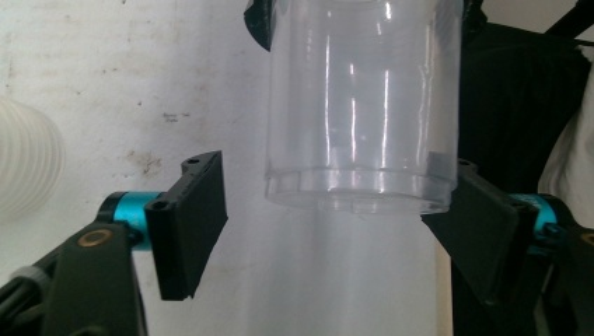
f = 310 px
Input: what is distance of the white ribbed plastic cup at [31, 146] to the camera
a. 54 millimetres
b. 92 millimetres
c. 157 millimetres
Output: c. 157 millimetres
